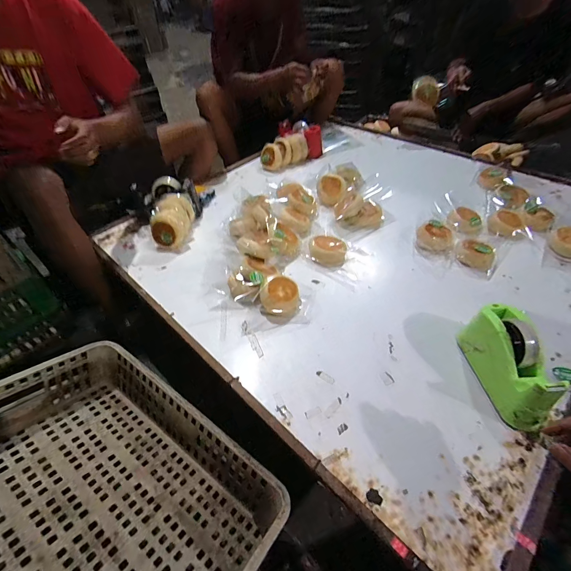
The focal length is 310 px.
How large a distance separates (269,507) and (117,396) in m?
0.49

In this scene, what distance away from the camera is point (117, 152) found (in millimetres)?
1046

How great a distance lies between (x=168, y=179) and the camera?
977 mm

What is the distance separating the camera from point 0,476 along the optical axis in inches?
22.82

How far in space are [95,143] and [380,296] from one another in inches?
31.55

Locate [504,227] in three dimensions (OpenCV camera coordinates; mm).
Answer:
(605, -157, 864)

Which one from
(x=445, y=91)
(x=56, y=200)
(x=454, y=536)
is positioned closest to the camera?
(x=454, y=536)

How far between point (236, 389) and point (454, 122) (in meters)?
1.62

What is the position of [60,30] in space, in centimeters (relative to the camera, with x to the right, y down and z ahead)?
(-58.6, -66.0, 81.6)

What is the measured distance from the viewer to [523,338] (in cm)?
51.0

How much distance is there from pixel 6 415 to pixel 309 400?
0.65 m

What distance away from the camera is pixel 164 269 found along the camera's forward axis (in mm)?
832

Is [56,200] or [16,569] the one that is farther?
[56,200]

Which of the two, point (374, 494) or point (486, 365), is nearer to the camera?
point (374, 494)

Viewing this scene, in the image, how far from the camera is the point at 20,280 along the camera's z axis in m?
0.82

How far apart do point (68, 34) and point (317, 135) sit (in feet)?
2.64

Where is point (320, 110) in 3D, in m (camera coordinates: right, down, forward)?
(0.192, -0.967, 1.750)

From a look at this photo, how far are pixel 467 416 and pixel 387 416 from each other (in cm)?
13.9

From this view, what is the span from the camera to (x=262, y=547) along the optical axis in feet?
1.54

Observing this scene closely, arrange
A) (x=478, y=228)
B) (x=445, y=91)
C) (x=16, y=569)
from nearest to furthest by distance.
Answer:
1. (x=16, y=569)
2. (x=478, y=228)
3. (x=445, y=91)

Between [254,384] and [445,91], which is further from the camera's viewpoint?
[445,91]

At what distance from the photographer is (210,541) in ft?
1.86

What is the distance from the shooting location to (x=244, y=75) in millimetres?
1389
